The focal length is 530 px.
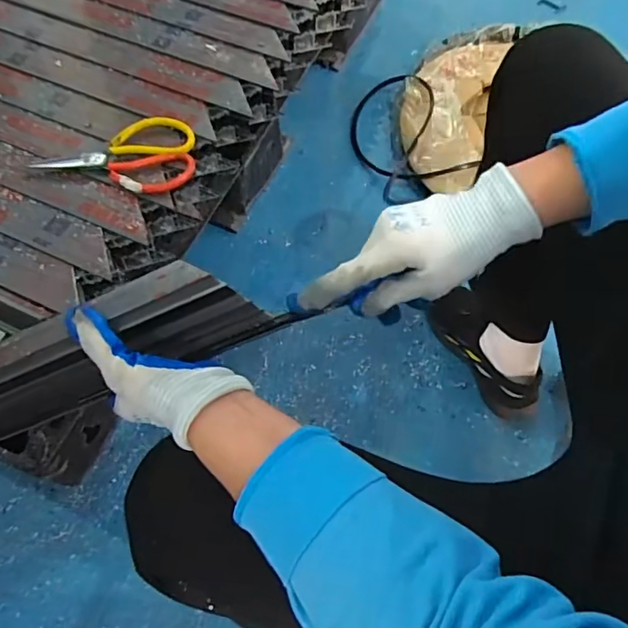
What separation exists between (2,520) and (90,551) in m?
0.14

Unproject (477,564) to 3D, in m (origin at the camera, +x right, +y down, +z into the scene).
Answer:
(0.089, 0.136, 0.286)

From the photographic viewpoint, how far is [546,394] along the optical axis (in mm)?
799

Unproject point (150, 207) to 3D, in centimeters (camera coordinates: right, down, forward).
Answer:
(-20.0, -13.1, 64.7)

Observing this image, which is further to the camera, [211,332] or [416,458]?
[416,458]

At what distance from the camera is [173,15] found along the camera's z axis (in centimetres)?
76.3

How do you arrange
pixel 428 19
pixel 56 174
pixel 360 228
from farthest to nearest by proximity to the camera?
pixel 428 19
pixel 360 228
pixel 56 174

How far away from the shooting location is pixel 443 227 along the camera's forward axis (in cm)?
35.8

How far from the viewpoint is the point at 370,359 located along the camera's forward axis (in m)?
0.83

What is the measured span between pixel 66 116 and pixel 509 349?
2.152ft

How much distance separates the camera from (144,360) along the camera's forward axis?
37.6 centimetres

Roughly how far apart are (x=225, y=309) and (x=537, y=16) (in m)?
1.15

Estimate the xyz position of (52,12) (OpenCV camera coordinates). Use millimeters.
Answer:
(-379, -438, 765)

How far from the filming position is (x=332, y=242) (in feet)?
3.05

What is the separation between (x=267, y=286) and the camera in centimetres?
88.5

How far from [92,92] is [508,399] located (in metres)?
0.70

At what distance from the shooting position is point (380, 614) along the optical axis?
269mm

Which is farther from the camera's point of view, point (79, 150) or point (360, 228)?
point (360, 228)

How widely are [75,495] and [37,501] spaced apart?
5.2 centimetres

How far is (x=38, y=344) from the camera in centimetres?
41.3

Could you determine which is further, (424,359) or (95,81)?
(424,359)

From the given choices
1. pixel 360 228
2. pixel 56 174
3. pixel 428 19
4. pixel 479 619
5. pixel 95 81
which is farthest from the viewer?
pixel 428 19

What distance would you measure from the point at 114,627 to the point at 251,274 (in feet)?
1.77
